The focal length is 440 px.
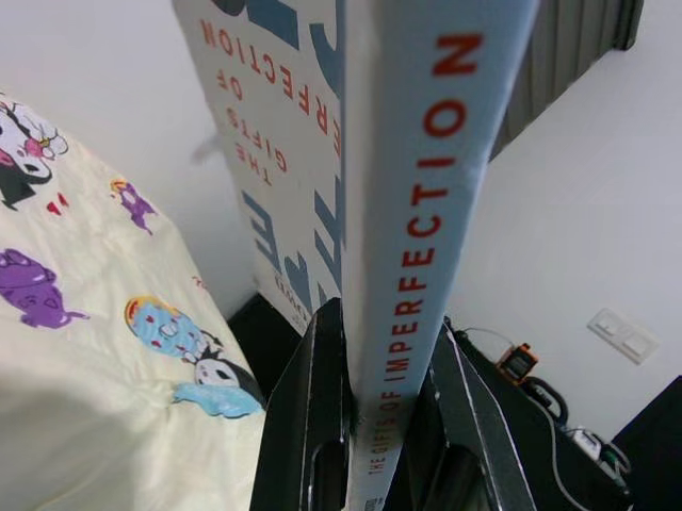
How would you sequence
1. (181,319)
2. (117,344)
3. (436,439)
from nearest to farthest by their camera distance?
1. (436,439)
2. (117,344)
3. (181,319)

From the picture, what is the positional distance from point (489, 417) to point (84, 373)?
34.5 cm

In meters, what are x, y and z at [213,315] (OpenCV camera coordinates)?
(-0.262, 0.125, 0.869)

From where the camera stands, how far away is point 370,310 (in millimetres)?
62

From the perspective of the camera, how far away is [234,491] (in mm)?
353

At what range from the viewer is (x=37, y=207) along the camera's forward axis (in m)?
0.599

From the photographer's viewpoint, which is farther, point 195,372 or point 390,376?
point 195,372

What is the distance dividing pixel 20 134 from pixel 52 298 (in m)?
0.360

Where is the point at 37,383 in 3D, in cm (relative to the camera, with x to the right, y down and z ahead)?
(-20.3, 8.6, 28.6)

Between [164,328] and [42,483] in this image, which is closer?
[42,483]

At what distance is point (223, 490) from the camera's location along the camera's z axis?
34.5cm

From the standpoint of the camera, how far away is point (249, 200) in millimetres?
200

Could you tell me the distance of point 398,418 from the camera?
0.256ft

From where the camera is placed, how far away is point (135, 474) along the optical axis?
0.297 meters

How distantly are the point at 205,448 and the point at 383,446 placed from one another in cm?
33.9

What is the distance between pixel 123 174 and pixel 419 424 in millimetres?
935

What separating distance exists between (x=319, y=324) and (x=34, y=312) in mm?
472

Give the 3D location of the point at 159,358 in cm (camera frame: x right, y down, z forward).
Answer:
(-24.9, 14.1, 58.1)

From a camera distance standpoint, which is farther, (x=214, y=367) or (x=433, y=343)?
(x=214, y=367)

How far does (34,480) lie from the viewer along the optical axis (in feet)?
0.942

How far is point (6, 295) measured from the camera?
422 millimetres

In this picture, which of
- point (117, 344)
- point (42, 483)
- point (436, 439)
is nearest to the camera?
point (436, 439)

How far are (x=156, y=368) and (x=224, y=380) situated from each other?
5.67 inches
